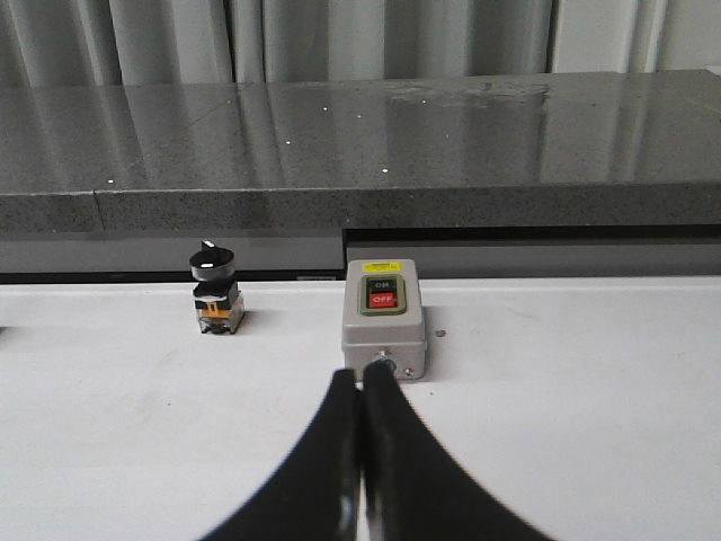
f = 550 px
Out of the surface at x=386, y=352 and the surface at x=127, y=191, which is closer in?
surface at x=386, y=352
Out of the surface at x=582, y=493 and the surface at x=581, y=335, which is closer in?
surface at x=582, y=493
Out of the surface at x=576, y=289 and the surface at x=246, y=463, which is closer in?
surface at x=246, y=463
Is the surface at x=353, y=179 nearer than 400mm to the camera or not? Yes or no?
no
